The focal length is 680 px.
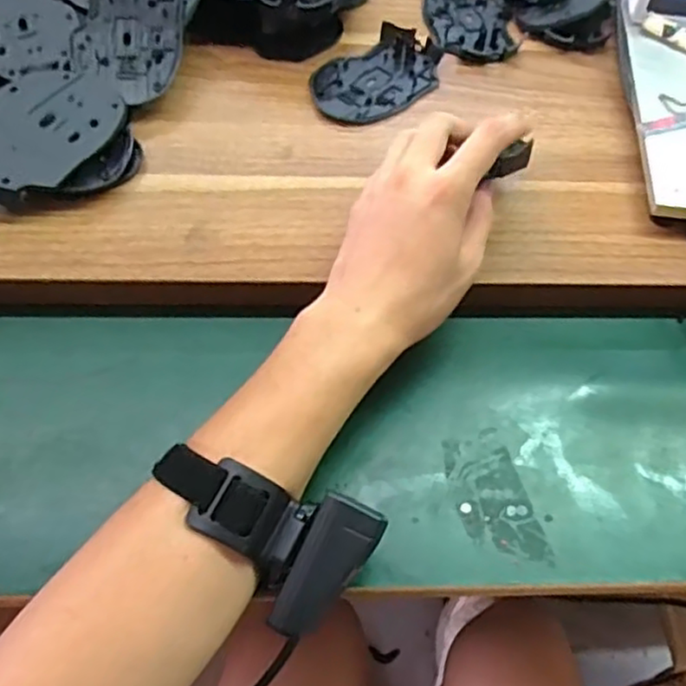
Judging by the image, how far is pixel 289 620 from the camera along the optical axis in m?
0.313

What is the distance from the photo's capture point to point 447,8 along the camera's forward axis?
60.6 cm

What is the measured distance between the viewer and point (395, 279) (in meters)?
0.362

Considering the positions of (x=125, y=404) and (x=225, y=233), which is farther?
(x=225, y=233)

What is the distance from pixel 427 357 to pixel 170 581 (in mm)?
215

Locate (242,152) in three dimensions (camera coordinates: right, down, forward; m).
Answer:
(-0.070, -0.135, 0.494)

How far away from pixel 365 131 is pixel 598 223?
0.179 meters

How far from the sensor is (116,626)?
0.925 feet

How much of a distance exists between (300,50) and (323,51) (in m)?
0.021

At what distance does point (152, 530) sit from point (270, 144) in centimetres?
30.0

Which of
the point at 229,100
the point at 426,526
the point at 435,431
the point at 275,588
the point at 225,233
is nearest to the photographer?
the point at 275,588

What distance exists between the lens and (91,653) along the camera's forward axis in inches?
10.88

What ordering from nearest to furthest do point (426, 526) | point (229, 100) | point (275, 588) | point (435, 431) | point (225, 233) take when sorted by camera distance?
point (275, 588), point (426, 526), point (435, 431), point (225, 233), point (229, 100)

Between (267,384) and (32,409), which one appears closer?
(267,384)

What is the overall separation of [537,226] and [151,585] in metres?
0.326

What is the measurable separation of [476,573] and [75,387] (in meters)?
0.251

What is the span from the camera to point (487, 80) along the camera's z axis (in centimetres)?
55.0

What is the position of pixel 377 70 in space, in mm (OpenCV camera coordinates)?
(28, -216, 551)

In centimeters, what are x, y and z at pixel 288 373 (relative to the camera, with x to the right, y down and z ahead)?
(-2.7, 1.6, 34.4)

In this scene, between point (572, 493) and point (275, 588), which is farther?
point (572, 493)

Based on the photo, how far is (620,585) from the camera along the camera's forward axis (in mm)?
347

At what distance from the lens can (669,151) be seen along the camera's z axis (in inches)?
18.31

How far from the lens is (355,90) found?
532 mm
